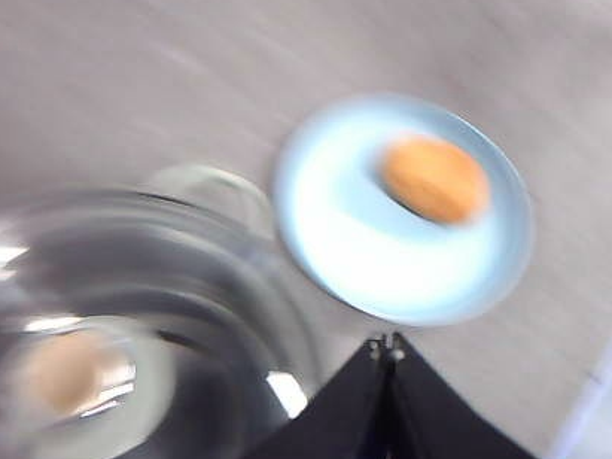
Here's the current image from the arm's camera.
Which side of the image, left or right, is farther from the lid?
right
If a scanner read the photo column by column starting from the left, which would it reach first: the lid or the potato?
the lid
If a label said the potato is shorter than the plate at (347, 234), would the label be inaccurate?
no
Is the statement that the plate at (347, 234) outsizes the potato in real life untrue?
no
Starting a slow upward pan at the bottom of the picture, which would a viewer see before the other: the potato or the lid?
the lid
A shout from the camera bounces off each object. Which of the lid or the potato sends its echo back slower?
the potato
